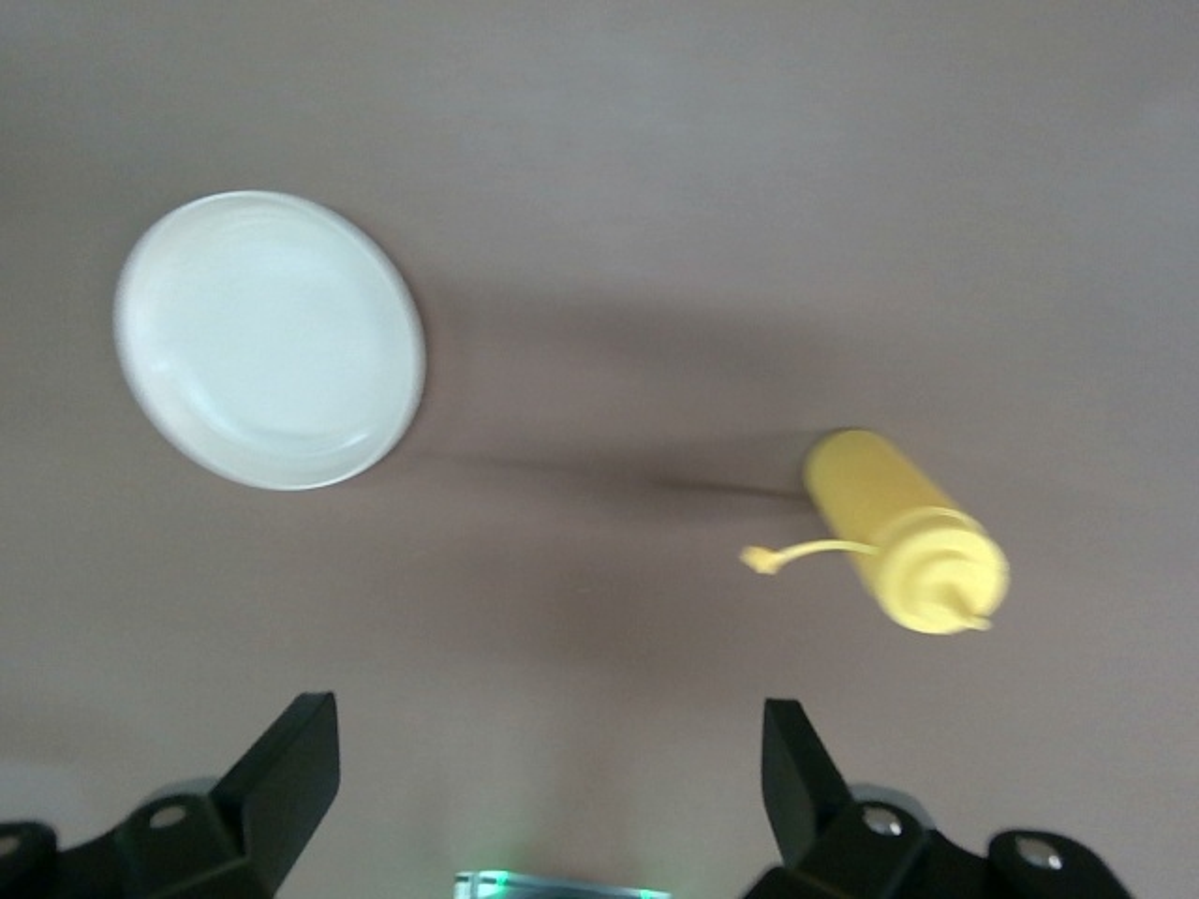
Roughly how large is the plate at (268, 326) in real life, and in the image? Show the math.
Actual size ~ 20.2 cm
Edge pixels: (154, 225), (383, 454)
Size in the image = sqrt((383 - 154)**2 + (454 - 225)**2) = 324 px
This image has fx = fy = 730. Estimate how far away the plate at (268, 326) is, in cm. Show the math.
Distance = focal length * actual size / size in the image = 730 * 20.2 / 324 = 45.5 cm
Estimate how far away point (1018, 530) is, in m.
0.54
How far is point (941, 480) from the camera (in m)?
0.52
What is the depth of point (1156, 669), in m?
0.57
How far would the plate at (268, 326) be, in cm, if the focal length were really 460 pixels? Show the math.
Distance = focal length * actual size / size in the image = 460 * 20.2 / 324 = 28.7 cm
